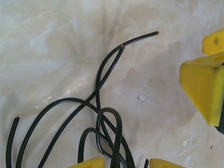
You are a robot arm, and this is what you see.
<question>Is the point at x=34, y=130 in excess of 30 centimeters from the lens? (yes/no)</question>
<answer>no</answer>
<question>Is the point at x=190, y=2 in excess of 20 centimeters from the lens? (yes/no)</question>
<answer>yes</answer>
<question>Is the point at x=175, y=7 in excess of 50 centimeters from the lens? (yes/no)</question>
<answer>no</answer>
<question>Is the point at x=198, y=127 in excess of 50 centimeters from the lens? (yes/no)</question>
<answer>no</answer>
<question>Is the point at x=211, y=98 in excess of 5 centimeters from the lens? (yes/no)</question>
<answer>yes</answer>
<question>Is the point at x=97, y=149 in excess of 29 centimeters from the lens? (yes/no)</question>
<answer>no</answer>
